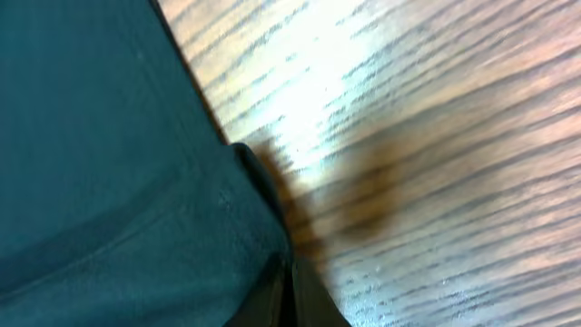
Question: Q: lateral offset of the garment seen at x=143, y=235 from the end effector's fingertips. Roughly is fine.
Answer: Left by 7 centimetres

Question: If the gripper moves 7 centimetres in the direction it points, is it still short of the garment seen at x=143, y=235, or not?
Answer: No

